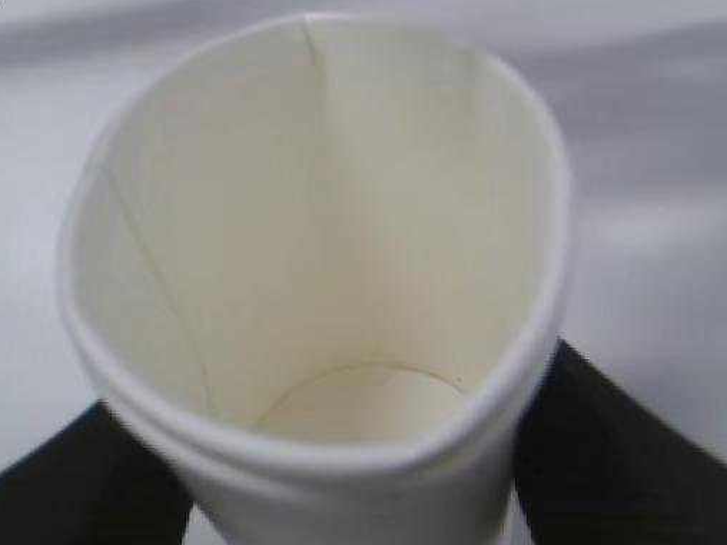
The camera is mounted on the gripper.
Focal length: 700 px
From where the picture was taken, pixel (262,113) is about 4.5 inches away.
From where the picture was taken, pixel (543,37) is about 13.9 inches away.
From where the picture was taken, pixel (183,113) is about 4.2 inches away.
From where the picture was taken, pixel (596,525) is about 3.3 inches away.
